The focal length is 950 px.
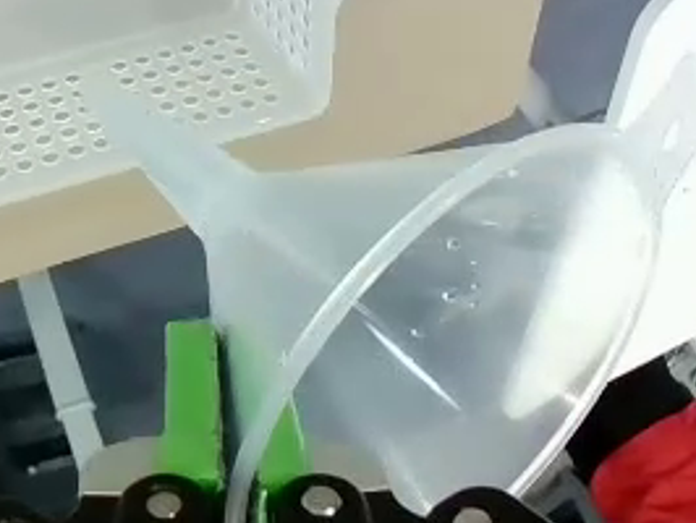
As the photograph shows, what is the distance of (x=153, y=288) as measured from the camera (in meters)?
1.92

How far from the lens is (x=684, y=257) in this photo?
0.97 m

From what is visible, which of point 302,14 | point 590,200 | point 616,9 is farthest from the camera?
point 616,9

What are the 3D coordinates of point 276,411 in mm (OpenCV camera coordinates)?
(-9, 19, 120)

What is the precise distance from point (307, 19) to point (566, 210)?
264 millimetres

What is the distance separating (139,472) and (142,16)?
364 millimetres

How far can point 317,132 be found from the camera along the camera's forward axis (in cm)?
56.1

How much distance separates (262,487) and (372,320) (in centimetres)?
7.1

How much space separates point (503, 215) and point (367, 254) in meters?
0.06

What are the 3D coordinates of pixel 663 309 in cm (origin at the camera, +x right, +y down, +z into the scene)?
(36.2, 6.1, 104.5)

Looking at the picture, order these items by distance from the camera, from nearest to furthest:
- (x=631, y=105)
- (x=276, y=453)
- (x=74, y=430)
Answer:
(x=276, y=453), (x=631, y=105), (x=74, y=430)

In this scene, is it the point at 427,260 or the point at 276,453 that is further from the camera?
the point at 427,260

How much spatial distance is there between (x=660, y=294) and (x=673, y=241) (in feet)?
0.31

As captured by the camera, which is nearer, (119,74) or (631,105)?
(119,74)

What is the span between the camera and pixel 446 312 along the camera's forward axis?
0.18 m

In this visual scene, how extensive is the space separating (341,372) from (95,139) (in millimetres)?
262

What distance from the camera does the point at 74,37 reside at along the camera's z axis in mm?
429

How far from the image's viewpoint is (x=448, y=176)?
0.13 metres

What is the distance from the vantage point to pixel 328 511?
10.6cm

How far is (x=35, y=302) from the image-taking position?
158.8cm

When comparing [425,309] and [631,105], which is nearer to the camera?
[425,309]

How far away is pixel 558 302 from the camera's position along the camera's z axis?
0.18 m

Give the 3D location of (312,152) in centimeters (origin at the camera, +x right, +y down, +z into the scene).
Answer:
(-2.1, -6.6, 57.1)
